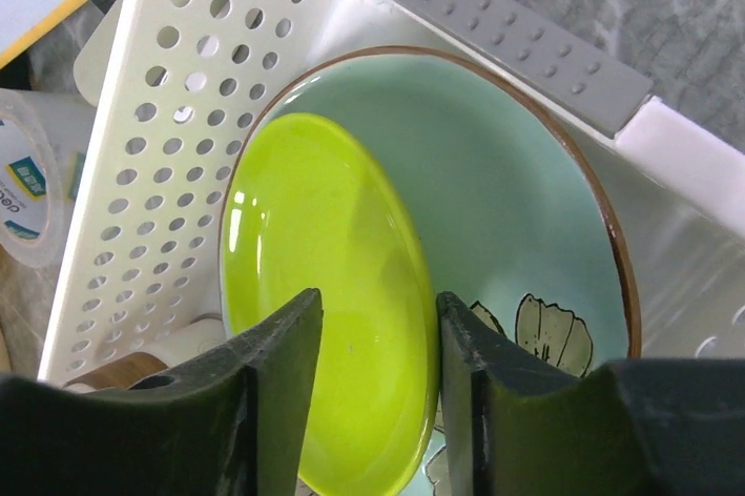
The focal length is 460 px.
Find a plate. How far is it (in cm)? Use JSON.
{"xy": [484, 165], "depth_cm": 15.3}
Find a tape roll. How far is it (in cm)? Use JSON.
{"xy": [29, 136], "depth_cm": 26.1}
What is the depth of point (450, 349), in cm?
11.0
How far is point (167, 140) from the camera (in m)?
0.18
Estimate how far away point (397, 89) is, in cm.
16.3
